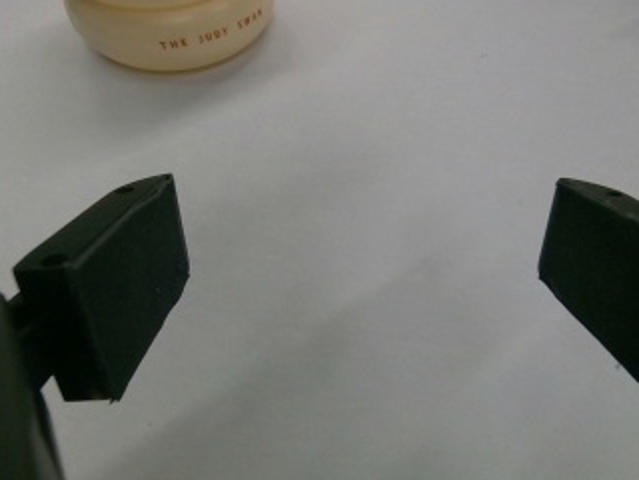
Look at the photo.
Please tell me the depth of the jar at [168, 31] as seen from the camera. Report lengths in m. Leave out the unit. 0.191
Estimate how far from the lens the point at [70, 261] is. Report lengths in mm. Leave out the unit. 66
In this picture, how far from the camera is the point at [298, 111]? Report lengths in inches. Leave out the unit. 8.0
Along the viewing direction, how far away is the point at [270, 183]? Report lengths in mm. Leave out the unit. 180
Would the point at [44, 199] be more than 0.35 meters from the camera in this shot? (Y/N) N.
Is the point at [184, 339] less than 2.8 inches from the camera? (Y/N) N.
